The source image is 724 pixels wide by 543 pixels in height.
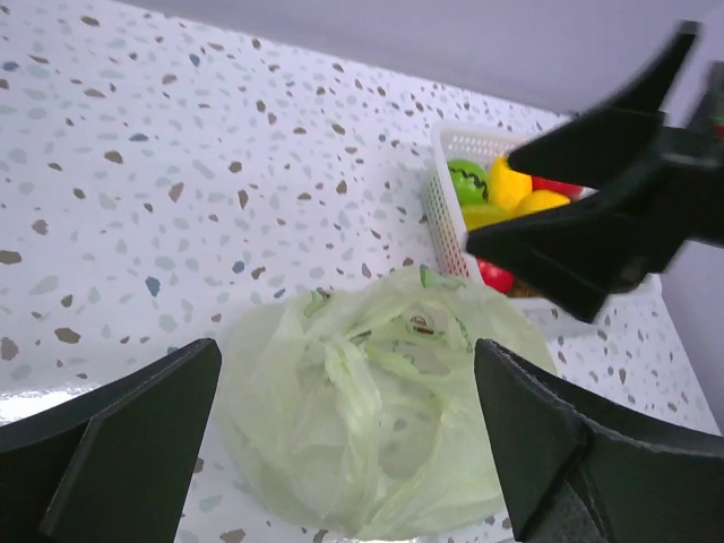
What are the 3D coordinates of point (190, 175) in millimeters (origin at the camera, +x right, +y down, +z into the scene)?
(-208, -115, 510)

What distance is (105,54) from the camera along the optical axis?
528mm

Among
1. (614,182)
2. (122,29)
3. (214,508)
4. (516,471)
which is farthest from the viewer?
(122,29)

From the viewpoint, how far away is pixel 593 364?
660 mm

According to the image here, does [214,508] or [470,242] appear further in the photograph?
[214,508]

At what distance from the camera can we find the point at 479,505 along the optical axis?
0.420 meters

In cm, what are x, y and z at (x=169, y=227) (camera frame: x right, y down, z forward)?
(-21.6, -5.1, 47.4)

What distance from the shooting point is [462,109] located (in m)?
0.783

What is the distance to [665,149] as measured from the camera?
15.9 cm

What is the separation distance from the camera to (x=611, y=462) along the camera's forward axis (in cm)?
7.1

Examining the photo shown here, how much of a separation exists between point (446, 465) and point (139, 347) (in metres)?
0.310

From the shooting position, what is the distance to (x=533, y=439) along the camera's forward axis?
0.325ft

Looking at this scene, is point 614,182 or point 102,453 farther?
point 614,182

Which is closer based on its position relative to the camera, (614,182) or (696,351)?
(614,182)

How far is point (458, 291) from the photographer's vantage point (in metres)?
0.389

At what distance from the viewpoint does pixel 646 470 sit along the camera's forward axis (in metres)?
0.062

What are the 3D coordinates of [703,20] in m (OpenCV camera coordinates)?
(0.609, -0.464, 0.798)

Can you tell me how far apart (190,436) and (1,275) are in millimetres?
391

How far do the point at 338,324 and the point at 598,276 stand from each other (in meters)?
0.211

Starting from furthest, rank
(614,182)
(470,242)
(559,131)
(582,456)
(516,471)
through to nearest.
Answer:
1. (559,131)
2. (470,242)
3. (614,182)
4. (516,471)
5. (582,456)

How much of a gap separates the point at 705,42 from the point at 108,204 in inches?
39.63

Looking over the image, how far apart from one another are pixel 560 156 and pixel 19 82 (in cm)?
55.1

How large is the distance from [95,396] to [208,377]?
1.70 inches
